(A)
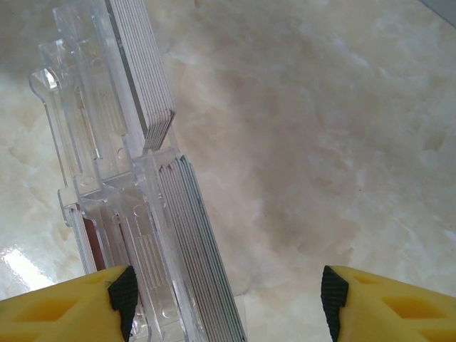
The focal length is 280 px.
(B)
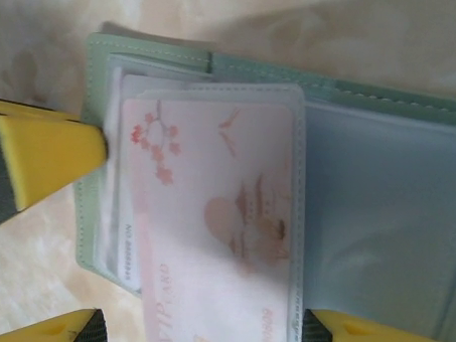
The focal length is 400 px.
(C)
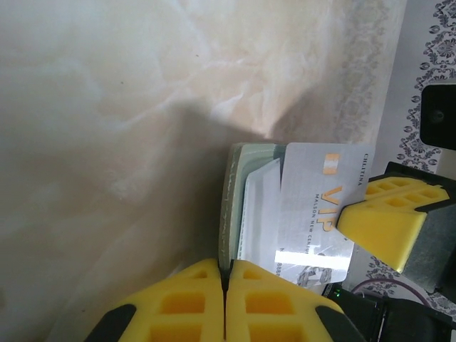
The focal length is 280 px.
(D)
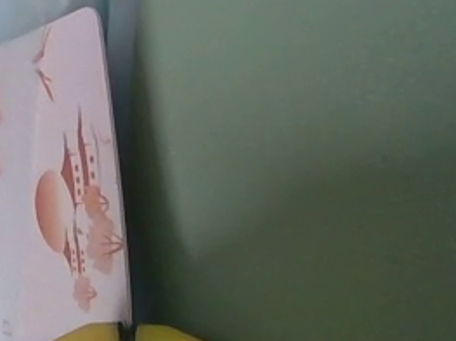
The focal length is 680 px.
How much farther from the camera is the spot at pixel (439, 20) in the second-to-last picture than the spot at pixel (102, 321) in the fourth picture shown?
38.0 cm
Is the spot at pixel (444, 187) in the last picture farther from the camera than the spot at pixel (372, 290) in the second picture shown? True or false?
False
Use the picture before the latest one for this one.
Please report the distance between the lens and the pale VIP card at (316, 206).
About 15.0 cm
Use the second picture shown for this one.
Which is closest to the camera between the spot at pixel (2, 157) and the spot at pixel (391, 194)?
The spot at pixel (391, 194)
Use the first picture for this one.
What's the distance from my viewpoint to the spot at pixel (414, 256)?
About 20.6 cm
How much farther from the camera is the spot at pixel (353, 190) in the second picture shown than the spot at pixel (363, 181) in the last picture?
3.3 cm
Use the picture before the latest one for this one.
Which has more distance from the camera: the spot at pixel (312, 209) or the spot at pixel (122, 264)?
The spot at pixel (312, 209)
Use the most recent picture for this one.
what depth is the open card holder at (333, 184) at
About 7.9 cm
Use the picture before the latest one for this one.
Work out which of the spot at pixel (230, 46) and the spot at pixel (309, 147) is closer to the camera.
The spot at pixel (230, 46)
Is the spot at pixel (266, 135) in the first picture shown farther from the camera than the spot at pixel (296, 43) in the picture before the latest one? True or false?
True
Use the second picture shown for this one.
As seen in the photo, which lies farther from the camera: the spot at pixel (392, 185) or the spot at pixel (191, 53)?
The spot at pixel (191, 53)
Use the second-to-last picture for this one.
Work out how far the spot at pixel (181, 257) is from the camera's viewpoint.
About 10.1 cm
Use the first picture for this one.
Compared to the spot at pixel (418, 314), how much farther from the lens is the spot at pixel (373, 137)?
About 14.7 cm
